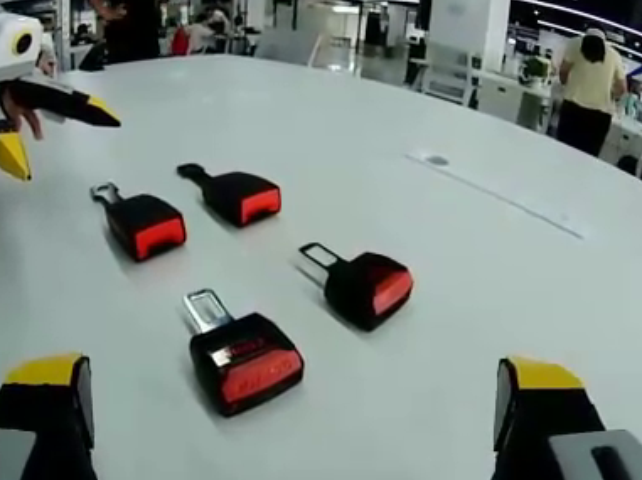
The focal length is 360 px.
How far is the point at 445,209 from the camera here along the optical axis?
1.393ft

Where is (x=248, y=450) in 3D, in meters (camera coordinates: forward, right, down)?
(0.157, -0.034, 0.109)

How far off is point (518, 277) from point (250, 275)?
256mm

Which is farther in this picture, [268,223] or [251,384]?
[268,223]

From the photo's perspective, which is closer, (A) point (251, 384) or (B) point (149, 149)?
(A) point (251, 384)

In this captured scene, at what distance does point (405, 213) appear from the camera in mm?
404

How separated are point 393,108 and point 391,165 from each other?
471 millimetres

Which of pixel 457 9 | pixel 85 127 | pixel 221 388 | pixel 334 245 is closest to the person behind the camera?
pixel 221 388

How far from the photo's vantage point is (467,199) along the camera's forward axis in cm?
46.4

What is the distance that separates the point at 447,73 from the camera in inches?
160.82

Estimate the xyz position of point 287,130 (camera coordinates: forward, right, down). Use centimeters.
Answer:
(62.7, -5.9, -19.9)

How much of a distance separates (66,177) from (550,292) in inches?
23.05

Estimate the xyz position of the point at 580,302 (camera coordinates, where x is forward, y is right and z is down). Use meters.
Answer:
(0.288, 0.264, 0.068)

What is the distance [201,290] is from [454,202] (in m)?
0.338

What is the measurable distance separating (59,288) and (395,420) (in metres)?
0.256

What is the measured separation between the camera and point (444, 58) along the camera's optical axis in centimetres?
406.0

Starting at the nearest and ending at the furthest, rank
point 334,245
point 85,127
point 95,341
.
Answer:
point 95,341 → point 334,245 → point 85,127

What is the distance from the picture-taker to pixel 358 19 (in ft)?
19.010

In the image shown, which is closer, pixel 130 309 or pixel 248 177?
pixel 130 309

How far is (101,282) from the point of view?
0.786 feet

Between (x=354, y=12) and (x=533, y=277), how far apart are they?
22.808 feet

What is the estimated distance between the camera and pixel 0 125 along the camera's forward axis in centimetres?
21.7

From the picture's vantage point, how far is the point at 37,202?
32.0cm
